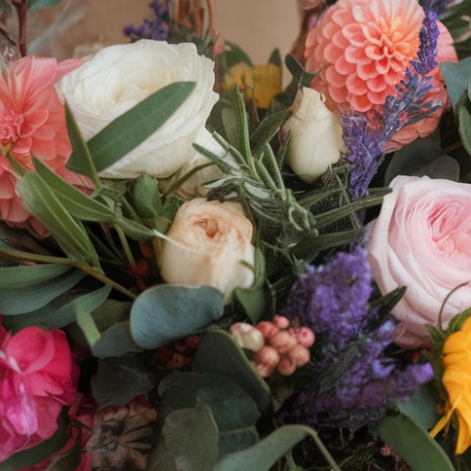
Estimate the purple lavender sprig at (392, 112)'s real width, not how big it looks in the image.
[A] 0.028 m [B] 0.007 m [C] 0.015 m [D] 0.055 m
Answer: [A] 0.028 m
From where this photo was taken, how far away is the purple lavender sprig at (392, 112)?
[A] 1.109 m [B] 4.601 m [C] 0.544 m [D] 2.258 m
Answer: [C] 0.544 m
